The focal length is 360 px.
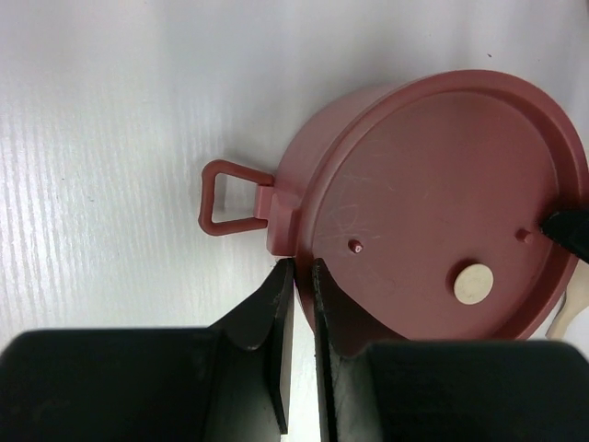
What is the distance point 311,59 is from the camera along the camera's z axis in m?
0.187

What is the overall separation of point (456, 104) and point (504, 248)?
2.97 inches

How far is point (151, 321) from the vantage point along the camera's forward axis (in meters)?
0.204

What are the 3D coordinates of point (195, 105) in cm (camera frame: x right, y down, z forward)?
(-5.2, -5.8, 17.9)

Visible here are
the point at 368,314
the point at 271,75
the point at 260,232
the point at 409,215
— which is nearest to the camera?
the point at 368,314

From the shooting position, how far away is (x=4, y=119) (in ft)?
0.530

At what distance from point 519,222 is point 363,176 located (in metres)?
0.086

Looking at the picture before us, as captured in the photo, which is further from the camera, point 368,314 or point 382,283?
point 382,283

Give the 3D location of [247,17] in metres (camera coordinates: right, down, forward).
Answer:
(-0.026, -0.099, 0.174)

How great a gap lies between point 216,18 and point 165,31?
0.082 feet

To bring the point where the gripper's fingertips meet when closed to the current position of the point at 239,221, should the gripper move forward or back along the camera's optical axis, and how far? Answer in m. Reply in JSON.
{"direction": "forward", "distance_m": 0.046}

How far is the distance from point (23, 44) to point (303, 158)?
13.2 cm

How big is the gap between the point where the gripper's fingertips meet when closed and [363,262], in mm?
28

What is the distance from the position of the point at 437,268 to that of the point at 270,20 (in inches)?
5.71

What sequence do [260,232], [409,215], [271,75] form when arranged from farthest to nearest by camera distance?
[260,232]
[271,75]
[409,215]

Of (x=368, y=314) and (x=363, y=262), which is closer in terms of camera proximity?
(x=368, y=314)

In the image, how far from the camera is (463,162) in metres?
0.155

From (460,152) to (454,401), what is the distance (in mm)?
143

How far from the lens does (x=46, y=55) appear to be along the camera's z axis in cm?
15.9

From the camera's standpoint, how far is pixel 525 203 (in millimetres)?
169

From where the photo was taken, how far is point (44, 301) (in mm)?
187

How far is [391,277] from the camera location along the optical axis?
16.2 centimetres

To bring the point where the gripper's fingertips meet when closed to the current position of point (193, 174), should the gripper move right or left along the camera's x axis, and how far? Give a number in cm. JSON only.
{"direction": "left", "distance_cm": 5.6}

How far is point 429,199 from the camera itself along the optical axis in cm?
15.6

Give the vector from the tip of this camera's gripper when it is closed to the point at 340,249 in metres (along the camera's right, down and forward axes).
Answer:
(0.017, -0.007, 0.003)

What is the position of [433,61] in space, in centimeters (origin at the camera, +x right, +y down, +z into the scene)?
(7.6, -9.1, 20.2)

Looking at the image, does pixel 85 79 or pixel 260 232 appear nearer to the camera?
pixel 85 79
